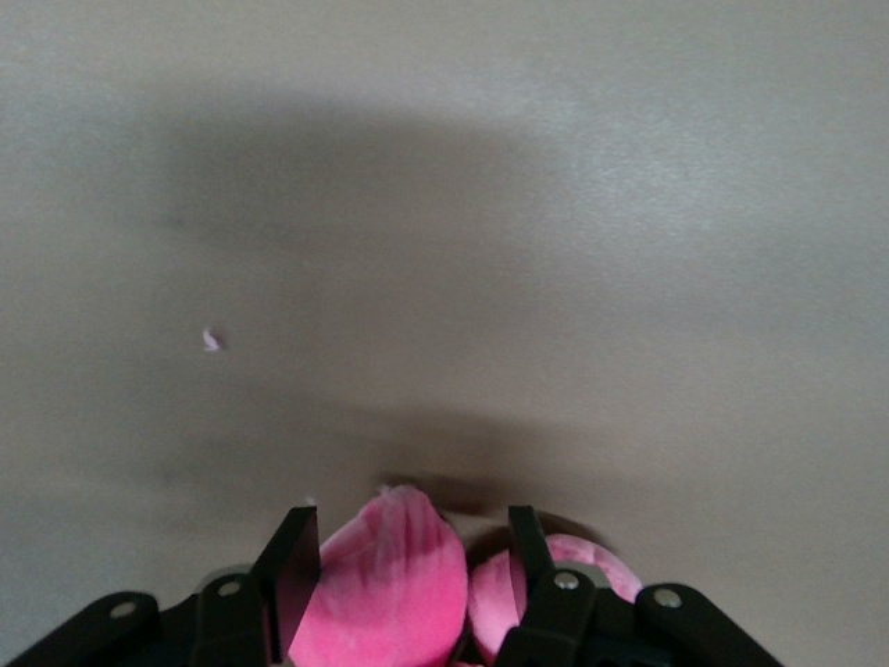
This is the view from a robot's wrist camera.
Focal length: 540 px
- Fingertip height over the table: 1.5 centimetres
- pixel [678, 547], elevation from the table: 0.0 centimetres
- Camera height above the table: 15.5 centimetres
